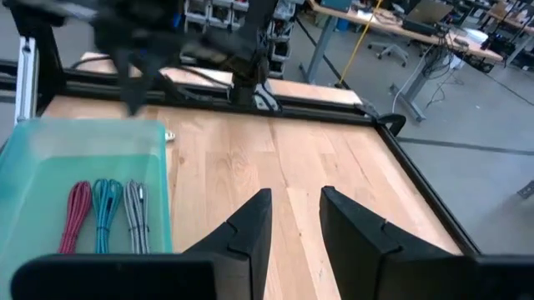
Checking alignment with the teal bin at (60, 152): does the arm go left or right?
Should be left.
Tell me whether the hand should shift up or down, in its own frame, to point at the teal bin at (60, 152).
The gripper should go down.
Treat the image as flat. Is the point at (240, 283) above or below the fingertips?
In the image, the point at (240, 283) is below the fingertips.
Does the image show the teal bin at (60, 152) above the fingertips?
Yes.
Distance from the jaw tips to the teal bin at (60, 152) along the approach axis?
The teal bin at (60, 152): 28.5 centimeters.
